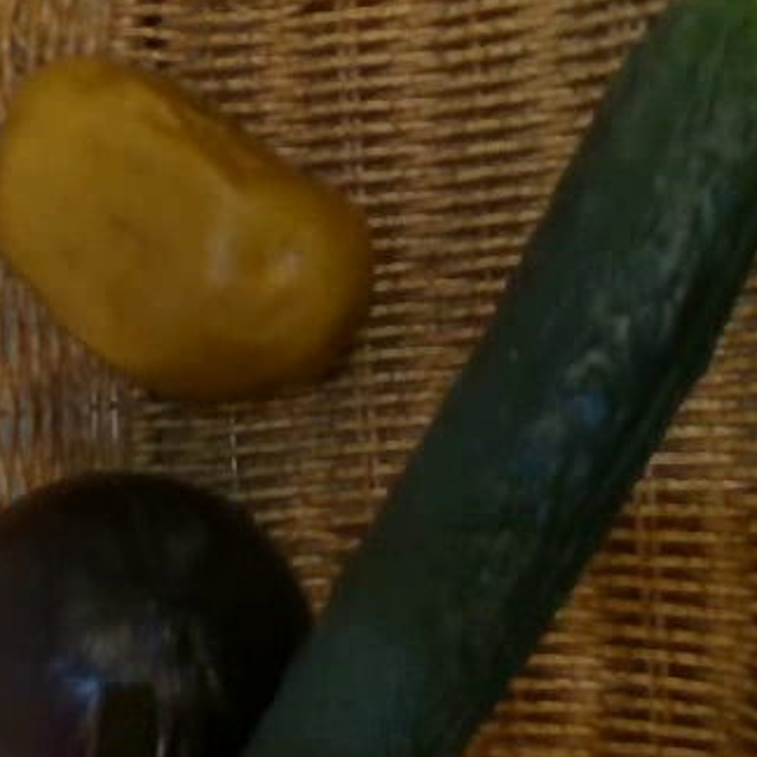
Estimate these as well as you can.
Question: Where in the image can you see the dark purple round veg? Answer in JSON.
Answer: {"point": [118, 643]}

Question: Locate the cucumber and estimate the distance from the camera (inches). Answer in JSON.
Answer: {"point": [551, 453], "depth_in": 10}

